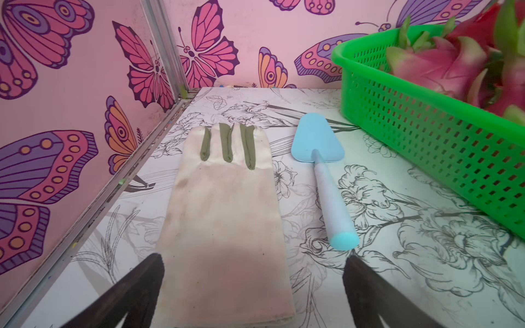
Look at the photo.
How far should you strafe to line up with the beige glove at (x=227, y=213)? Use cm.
Left 3.0 cm

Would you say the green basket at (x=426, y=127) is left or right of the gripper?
Right

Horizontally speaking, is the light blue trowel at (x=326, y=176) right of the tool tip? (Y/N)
Y

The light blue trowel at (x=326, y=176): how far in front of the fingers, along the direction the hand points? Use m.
0.128 m

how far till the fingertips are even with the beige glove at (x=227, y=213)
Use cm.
9.9 cm

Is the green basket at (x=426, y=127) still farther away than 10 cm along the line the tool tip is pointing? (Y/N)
Y

